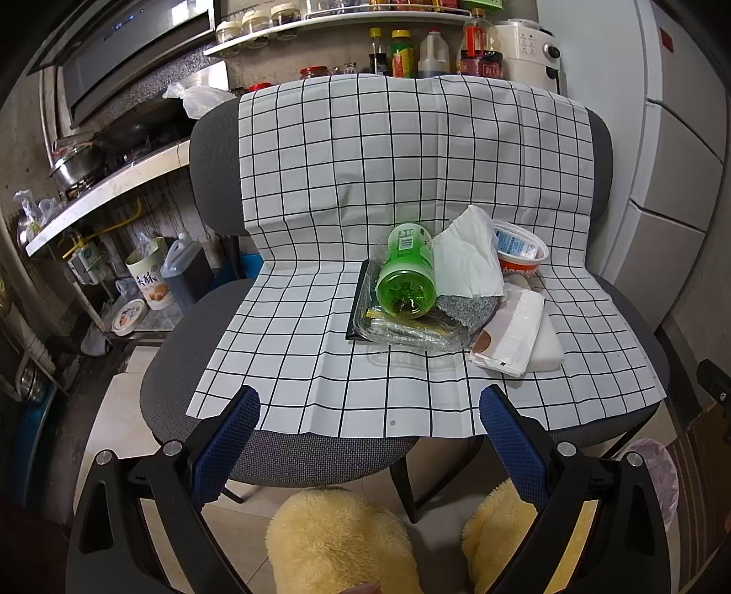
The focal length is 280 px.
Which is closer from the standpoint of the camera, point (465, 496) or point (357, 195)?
point (357, 195)

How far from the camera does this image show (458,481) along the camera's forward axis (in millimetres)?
610

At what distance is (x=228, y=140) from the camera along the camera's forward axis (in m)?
0.389

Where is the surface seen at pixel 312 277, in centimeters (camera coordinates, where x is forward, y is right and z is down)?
(50.3, -10.1, -6.1)

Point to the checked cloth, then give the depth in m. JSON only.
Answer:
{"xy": [320, 356], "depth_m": 0.352}

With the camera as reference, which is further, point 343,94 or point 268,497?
point 268,497

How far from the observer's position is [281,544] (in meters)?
0.195

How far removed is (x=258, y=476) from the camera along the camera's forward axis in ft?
0.826

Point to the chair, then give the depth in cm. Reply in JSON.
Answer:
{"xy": [293, 452], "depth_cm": 26.1}

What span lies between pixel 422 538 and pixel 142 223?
1.600m

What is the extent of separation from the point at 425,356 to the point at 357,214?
259mm

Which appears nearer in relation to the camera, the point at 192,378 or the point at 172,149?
the point at 192,378

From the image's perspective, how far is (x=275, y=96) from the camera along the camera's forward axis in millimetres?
361

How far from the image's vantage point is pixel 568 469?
0.175 feet

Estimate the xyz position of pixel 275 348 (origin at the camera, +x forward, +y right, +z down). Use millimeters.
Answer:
(371, -128, 52)

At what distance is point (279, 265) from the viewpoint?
1.750 feet

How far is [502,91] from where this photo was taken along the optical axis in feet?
1.124

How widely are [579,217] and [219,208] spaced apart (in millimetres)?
700

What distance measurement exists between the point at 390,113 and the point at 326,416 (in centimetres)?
43.4
